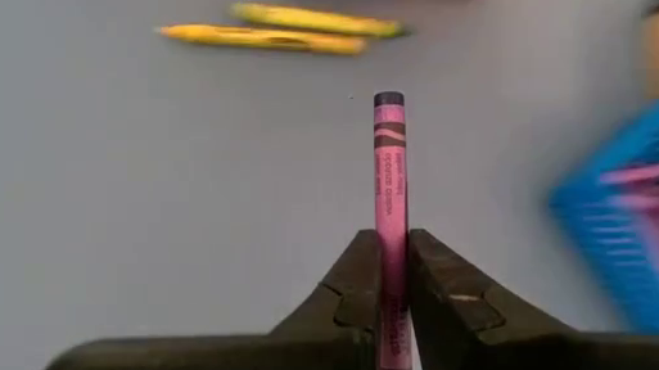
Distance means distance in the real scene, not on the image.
Distance (the point at <9, 219>, the point at <179, 95>): 0.09m
distance camera to the purple-pink crayon @ <388, 167>: 0.10m
the point at <179, 95> range from camera: 0.20m
